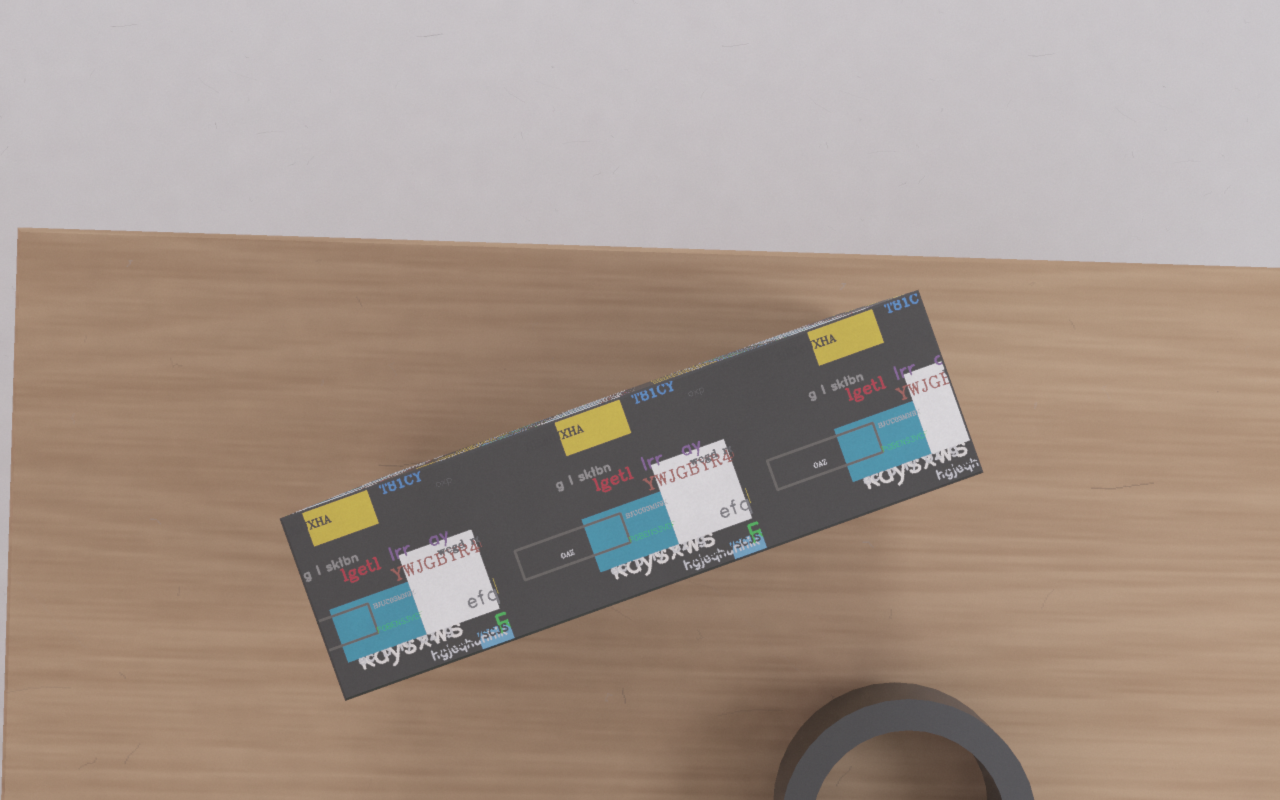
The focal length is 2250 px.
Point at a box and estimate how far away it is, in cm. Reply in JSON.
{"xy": [631, 493], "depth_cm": 65.4}
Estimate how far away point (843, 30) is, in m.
1.640
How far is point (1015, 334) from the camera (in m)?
0.925
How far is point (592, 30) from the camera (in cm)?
164.0
